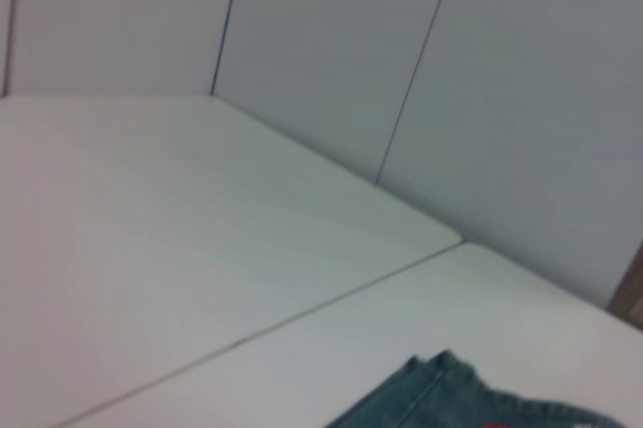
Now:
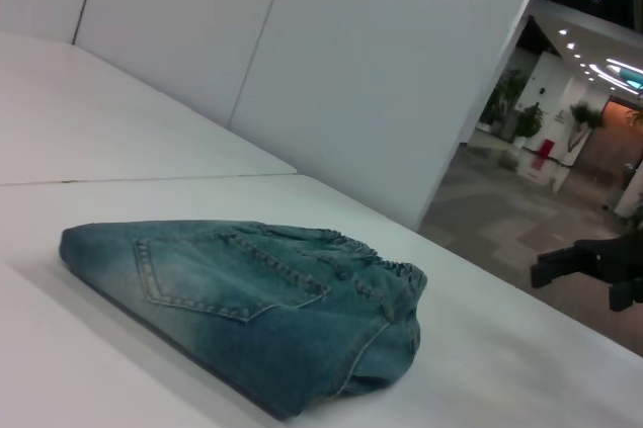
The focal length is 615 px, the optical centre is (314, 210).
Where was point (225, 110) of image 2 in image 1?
[374, 162]
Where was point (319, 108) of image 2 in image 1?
[484, 162]
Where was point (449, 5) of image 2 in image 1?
out of view
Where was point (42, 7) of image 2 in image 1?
[179, 62]
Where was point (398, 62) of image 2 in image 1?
[585, 111]
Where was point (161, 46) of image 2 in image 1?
[301, 92]
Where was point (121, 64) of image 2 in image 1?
[259, 111]
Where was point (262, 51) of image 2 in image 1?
[414, 98]
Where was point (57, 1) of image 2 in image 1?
[193, 52]
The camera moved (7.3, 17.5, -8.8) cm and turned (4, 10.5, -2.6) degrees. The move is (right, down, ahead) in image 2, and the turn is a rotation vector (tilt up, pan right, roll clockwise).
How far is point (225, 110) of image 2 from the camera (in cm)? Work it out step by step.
Same point in image 1: (374, 162)
Lens distortion: small
Without the rotation = (374, 162) rotated by (-4, -10.5, 2.6) degrees = (262, 205)
Shift in y = 205 - 110 = 95 px
Pixels from centre = 205 - 210 = -5 px
Depth = (focal length × move down - pixels from centre × move ahead) / shift = (615 × 17.5 - (-5) × (-8.8)) / 95 = (10762.5 - 44) / 95 = 10718.5 / 95 = 112.8 cm
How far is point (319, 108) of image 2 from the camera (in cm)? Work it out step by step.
Same point in image 1: (484, 162)
Lens distortion: small
Without the rotation = (484, 162) rotated by (-4, -10.5, 2.6) degrees = (368, 211)
Shift in y = 211 - 108 = 103 px
Pixels from centre = 211 - 210 = 1 px
Depth = (focal length × move down - pixels from centre × move ahead) / shift = (615 × 17.5 - 1 × (-8.8)) / 103 = (10762.5 - (-8.8)) / 103 = 10771.3 / 103 = 104.6 cm
